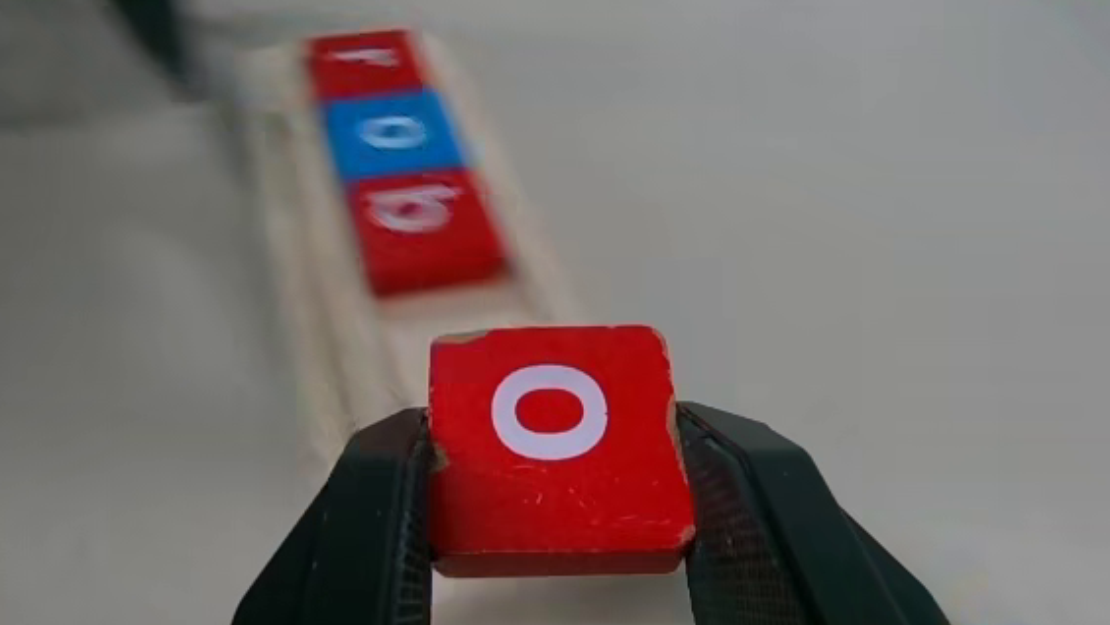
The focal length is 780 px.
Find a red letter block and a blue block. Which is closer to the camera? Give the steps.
Red letter block: at (560, 474), depth ≈ 8.7 cm
Blue block: at (399, 134), depth ≈ 17.7 cm
Compare the depths: 8.7 < 17.7
Answer: red letter block
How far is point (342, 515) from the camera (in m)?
0.072
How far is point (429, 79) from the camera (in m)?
0.193
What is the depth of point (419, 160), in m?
0.172
